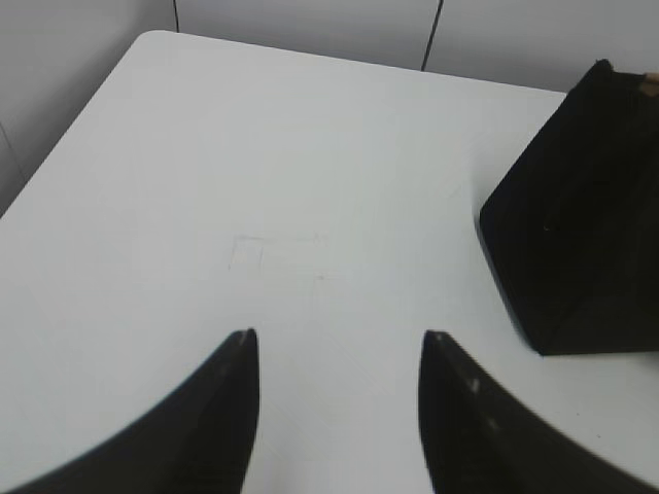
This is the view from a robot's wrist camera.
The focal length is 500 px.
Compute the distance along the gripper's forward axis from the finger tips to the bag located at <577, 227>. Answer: 21.3 centimeters ahead.
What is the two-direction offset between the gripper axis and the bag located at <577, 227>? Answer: The gripper should go 15.6 centimeters right and 4.1 centimeters down.
